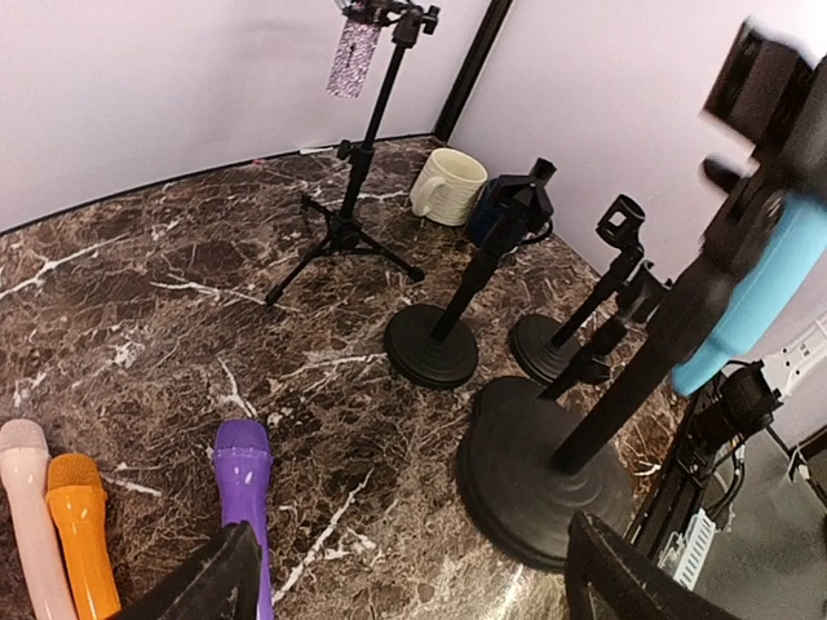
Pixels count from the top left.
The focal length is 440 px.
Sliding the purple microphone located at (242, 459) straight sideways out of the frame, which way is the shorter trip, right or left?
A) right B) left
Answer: B) left
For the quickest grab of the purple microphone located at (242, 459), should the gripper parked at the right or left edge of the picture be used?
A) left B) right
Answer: A) left
